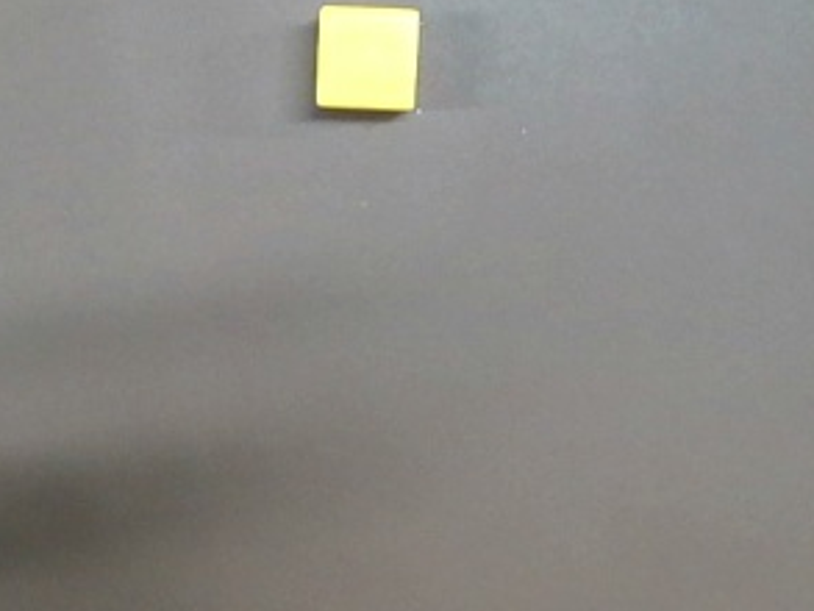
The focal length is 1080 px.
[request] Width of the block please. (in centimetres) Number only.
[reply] 5.3
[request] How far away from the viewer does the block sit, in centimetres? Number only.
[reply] 54.3
